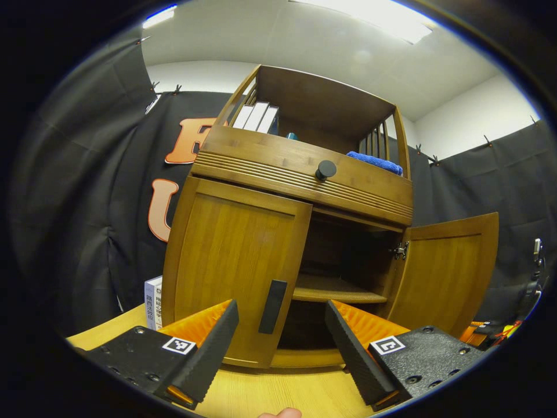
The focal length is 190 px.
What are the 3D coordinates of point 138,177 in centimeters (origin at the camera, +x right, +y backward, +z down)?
(-71.2, -73.8, -18.5)

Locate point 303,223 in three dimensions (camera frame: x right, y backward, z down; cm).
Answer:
(5.1, -37.1, 3.4)

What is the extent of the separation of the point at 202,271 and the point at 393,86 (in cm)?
252.8

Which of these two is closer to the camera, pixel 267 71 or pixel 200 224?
pixel 200 224

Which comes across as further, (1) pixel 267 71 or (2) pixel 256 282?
(1) pixel 267 71

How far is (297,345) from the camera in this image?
1.540 feet

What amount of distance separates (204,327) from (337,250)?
0.666 meters

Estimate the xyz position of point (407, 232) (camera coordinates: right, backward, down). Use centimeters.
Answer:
(32.1, -37.9, 6.6)

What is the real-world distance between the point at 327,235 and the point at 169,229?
69.0 cm

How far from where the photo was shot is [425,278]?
0.272m

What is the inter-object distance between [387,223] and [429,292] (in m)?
0.219

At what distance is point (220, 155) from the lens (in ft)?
1.233

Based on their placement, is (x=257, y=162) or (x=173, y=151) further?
(x=173, y=151)

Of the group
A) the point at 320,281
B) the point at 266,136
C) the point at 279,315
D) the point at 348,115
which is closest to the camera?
the point at 279,315

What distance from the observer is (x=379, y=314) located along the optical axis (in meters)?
0.364

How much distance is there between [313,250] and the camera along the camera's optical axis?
2.231 ft

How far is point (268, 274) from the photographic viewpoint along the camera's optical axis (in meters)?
0.346

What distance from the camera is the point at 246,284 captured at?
0.337m

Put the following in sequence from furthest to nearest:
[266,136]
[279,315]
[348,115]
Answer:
[348,115]
[266,136]
[279,315]

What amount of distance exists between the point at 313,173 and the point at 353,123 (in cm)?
57.2

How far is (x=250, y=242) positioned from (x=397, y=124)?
2.217 ft

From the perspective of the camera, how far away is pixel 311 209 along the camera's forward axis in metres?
0.378

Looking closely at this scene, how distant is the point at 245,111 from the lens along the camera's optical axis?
50.7 cm
